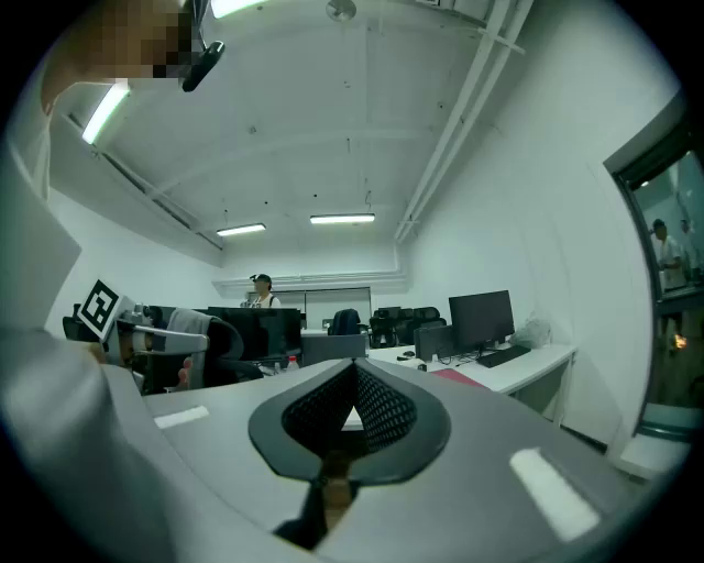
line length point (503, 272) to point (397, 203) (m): 2.6
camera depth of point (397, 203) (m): 3.3
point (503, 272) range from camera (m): 1.3
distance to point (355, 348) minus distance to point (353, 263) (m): -3.1
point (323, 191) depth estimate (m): 3.0
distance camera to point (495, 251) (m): 1.4
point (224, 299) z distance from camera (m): 4.2
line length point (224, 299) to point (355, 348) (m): 4.9
